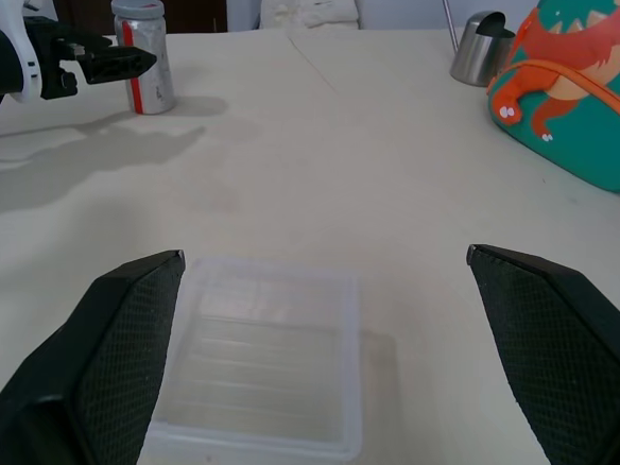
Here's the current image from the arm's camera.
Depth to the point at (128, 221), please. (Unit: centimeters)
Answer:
32.9 cm or so.
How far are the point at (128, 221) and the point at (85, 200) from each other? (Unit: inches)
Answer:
Straight line: 1.9 in.
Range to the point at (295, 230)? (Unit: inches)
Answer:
Roughly 13.4 in.
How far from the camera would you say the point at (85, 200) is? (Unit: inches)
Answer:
13.5 in.
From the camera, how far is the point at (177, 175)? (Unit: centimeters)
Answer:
That's 38.1 cm.
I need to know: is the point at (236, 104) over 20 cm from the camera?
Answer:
yes
